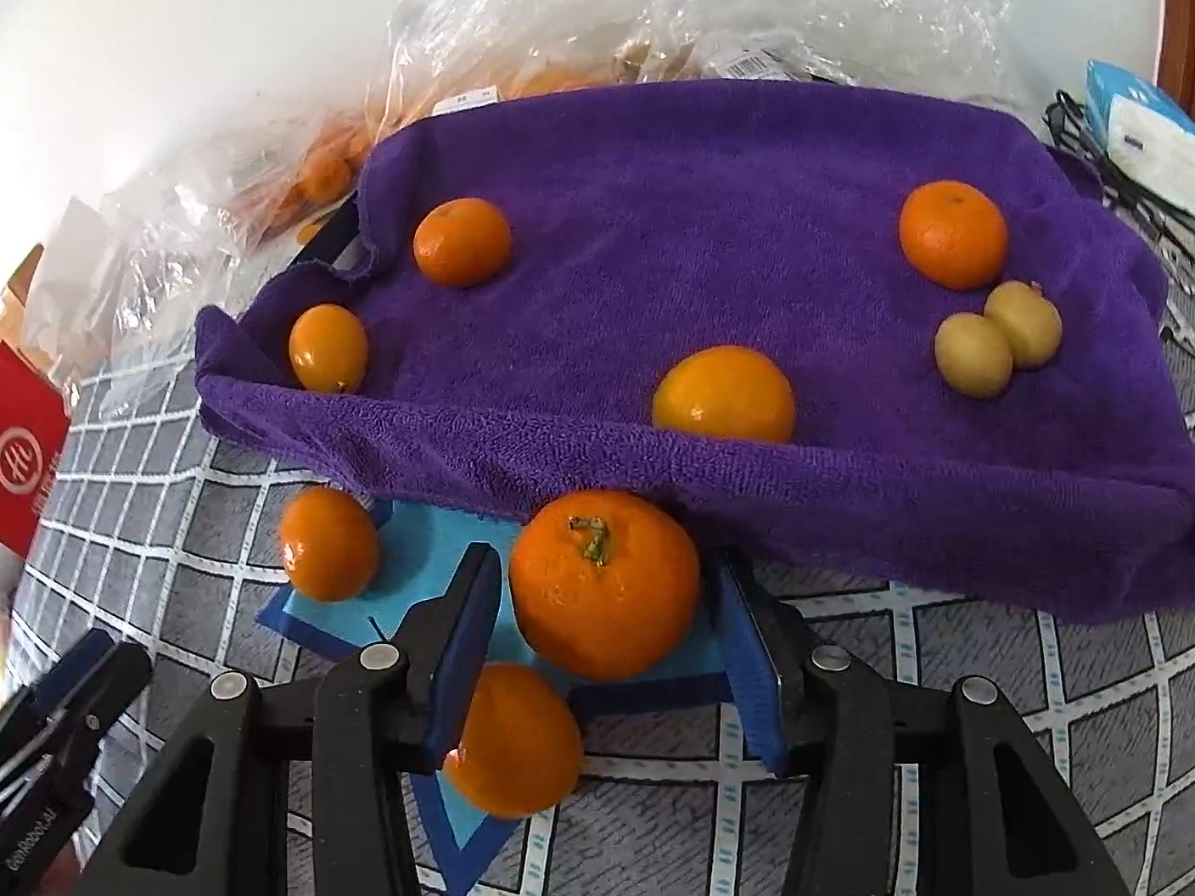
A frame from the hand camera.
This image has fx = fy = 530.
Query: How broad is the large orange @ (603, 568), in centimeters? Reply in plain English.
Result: Edge to edge, the large orange @ (603, 568) spans 3.8 cm.
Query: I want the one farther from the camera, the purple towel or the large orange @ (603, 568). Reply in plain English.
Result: Of the purple towel and the large orange @ (603, 568), the camera is farther from the purple towel.
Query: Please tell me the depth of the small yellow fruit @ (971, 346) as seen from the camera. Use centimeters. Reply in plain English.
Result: The small yellow fruit @ (971, 346) has a depth from the camera of 11.6 cm.
